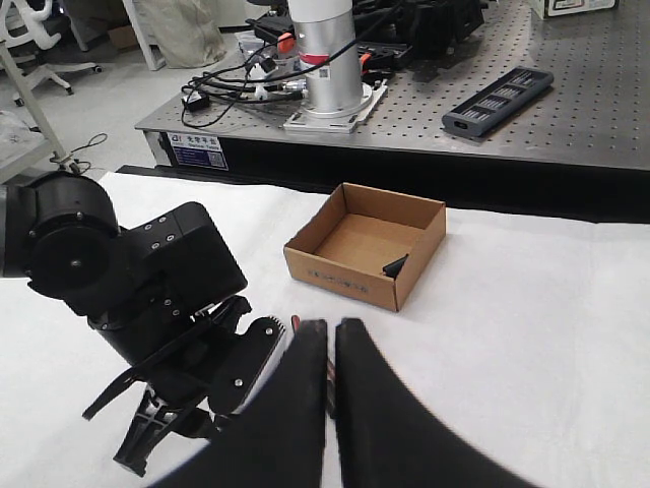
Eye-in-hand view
Given the spot at [50, 438] and the spot at [459, 251], the farther one from the lens is the spot at [459, 251].
Given the brown cardboard box at [345, 268] and the spot at [595, 135], the farther one from the lens is the spot at [595, 135].
Given the spot at [99, 386] and the spot at [419, 69], the farther one from the lens is the spot at [419, 69].
Given the spot at [63, 188] and the spot at [526, 80], the farther one from the lens is the spot at [526, 80].
Going straight from the spot at [50, 438] to the brown cardboard box at [345, 268] covers 13.5 inches.
